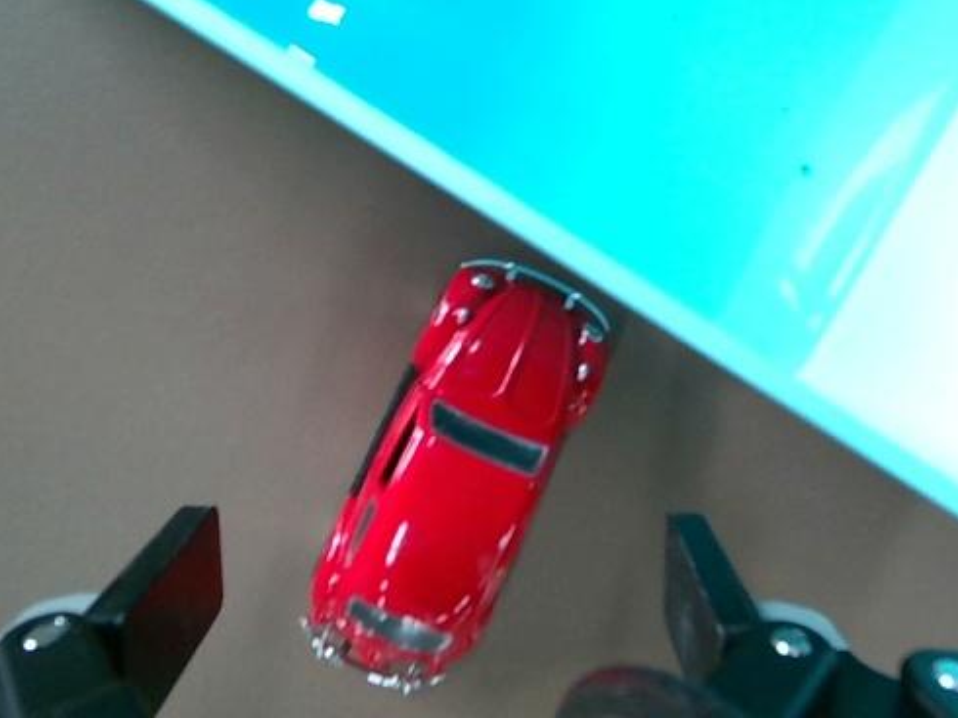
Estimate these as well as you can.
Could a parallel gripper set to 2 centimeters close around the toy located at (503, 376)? no
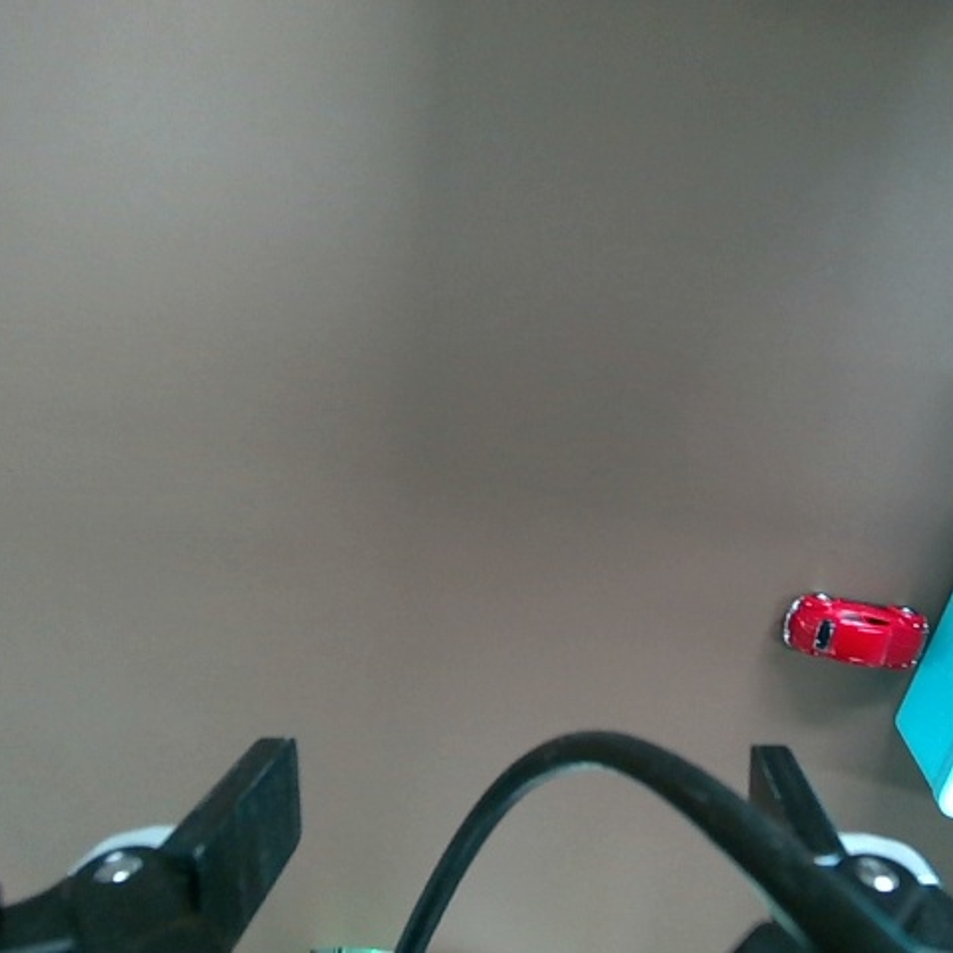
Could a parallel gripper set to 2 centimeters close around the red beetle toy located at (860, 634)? no
